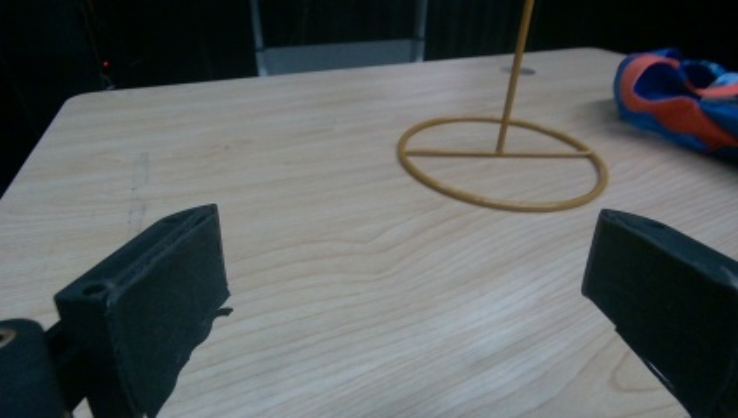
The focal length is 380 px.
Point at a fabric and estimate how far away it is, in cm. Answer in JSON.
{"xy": [674, 91], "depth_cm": 31.7}
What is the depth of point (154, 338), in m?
0.06
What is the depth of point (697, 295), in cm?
6.3
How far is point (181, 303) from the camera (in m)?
0.07
